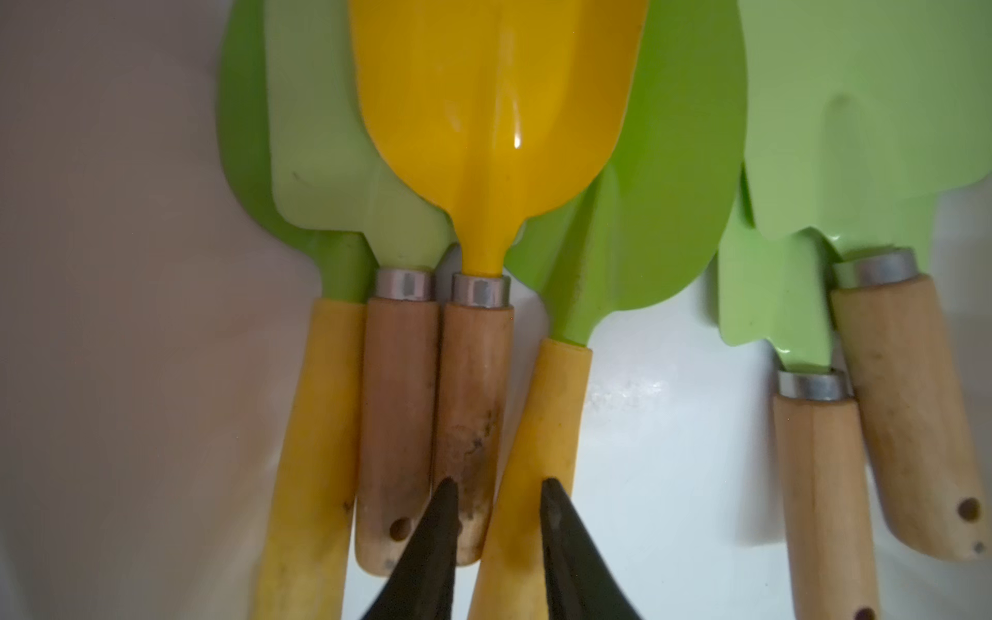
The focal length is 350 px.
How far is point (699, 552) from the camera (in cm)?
14.1
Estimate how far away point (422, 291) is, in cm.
10.0
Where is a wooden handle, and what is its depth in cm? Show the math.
Pixel: (477, 341)
Edge pixels: (460, 565), (479, 307)
Size in pixels = √((479 − 460)² + (565 − 307)²) = 259 px
True size ≈ 7.2 cm
Depth = focal length × true size / size in pixels = 350 × 7.2 / 259 = 9.7 cm
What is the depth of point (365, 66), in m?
0.084
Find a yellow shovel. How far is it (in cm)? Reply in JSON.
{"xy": [494, 84], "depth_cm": 8.5}
